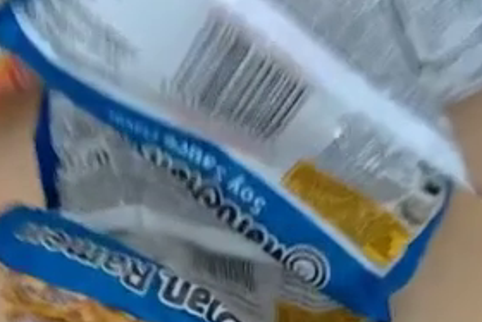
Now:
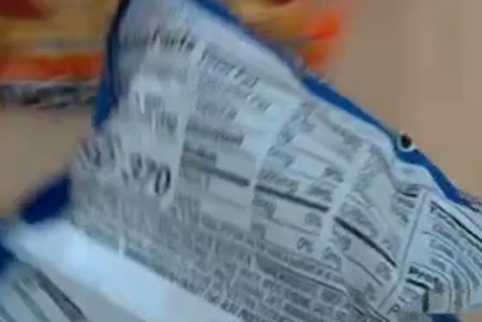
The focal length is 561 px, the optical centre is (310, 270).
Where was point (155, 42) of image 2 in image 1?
out of view
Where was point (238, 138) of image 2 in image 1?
out of view
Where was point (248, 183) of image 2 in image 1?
out of view
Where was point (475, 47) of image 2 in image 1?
out of view
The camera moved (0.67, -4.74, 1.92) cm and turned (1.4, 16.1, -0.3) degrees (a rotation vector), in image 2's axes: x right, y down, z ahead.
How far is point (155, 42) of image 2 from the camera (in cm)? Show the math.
Match in image 1: out of view, so can't triangulate
Depth ≈ 9.5 cm
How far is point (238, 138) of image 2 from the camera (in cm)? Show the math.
Match in image 1: out of view, so can't triangulate
Depth ≈ 9.7 cm
